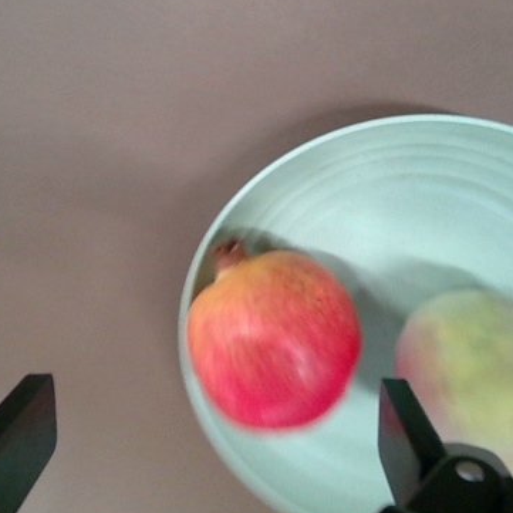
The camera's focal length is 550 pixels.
lateral correction for the green plate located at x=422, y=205 = right
TCP approach offset of the green plate (mm) = 105
